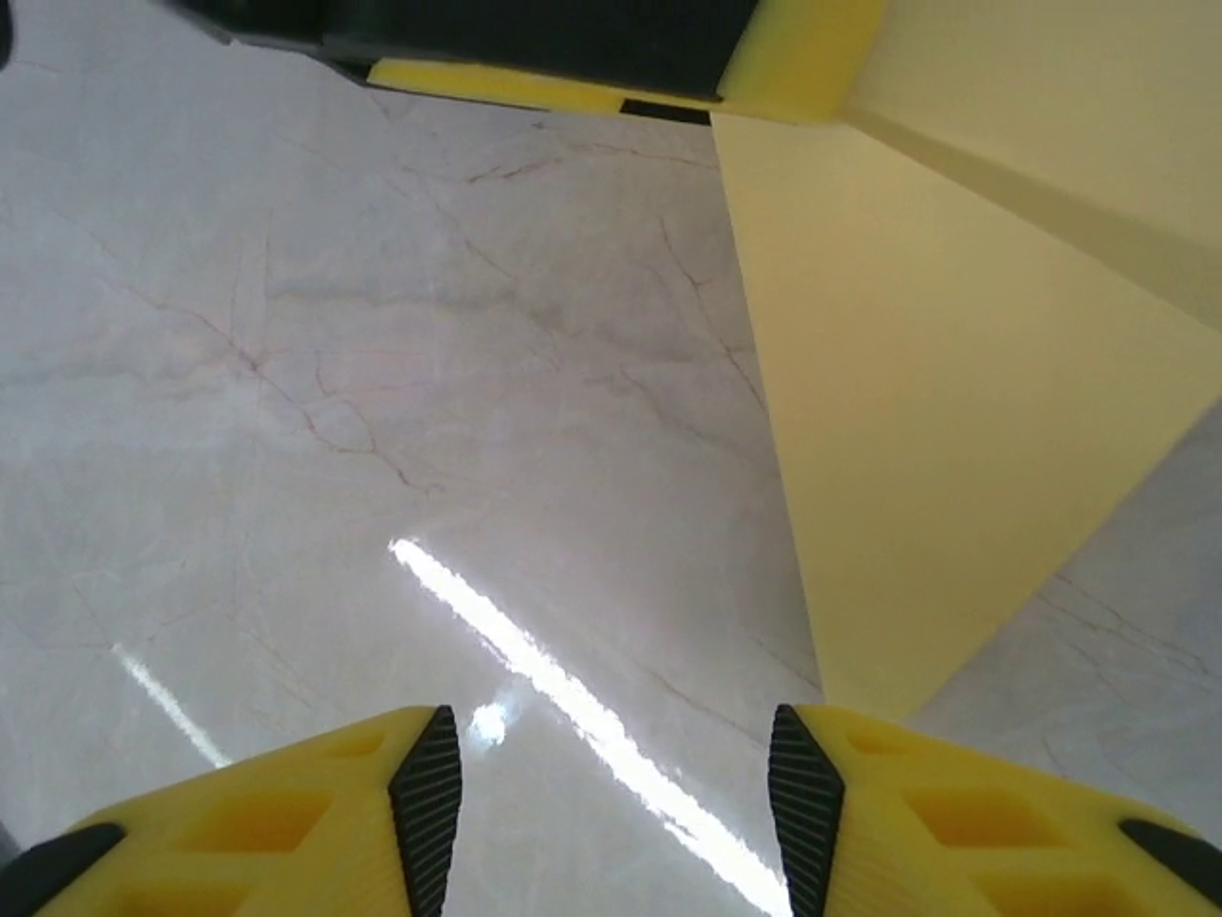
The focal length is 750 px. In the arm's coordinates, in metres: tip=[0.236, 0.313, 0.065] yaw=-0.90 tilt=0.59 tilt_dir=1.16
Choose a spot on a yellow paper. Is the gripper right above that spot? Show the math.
Yellow paper: pixel (974, 383)
Going straight down, the gripper lands at: (698, 656)
Gap right in the image ≈ 0.050 m
Gap up in the image ≈ 0.050 m
Image right, in the arm's axes = (cos(yaw), sin(yaw)) = (cos(-0.90), sin(-0.90)) = (0.622, -0.783)
Image up, in the arm's axes = (-sin(yaw), cos(yaw)) = (0.783, 0.622)
Move = gap right × image right + gap up × image up = 0.050 × (0.622, -0.783) + 0.050 × (0.783, 0.622) = (0.070, -0.008) m
Target = tip + move = (0.236, 0.313) + (0.070, -0.008) = (0.306, 0.305) m
Length of the move = √(0.070² + (-0.008)²) = 0.070 m
Lined up (within 0.02 m)? 0.070 ≥ 0.02, so no
